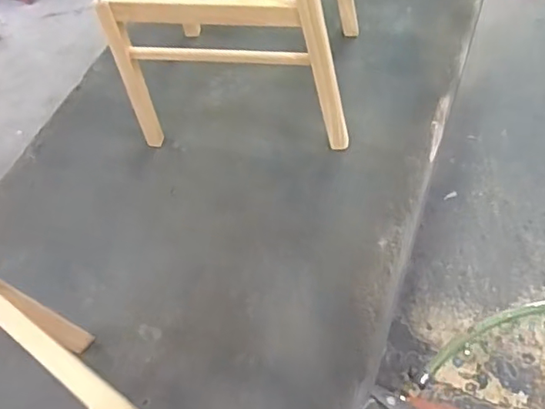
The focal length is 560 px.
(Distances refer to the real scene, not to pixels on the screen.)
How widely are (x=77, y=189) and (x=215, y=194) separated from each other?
0.34 m

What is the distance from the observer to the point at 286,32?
1.66 meters

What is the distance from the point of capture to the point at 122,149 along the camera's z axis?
142.4 centimetres

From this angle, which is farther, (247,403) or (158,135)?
(158,135)

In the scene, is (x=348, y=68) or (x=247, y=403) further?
(x=348, y=68)

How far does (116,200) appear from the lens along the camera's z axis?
53.07 inches

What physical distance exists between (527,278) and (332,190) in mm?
626

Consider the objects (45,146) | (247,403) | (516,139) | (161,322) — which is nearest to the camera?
(247,403)

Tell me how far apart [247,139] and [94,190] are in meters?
0.39

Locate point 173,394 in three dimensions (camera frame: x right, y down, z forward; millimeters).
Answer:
(-184, 355, 1070)

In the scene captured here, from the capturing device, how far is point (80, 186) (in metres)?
1.38

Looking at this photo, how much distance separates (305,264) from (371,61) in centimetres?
65.6

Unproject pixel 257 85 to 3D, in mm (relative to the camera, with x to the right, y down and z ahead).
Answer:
(-39, -317, 1471)

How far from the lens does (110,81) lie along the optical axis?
1.61 m

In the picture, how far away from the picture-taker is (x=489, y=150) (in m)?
1.74

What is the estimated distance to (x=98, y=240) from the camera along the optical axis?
4.226 feet

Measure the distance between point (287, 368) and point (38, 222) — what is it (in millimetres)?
687

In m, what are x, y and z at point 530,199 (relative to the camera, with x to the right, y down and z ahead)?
(0.766, -0.015, 1.625)

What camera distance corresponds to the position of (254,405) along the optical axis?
1.04 m

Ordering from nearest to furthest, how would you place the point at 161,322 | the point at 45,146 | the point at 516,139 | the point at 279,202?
the point at 161,322 → the point at 279,202 → the point at 45,146 → the point at 516,139

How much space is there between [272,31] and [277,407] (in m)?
1.09

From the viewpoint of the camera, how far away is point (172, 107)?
1463mm
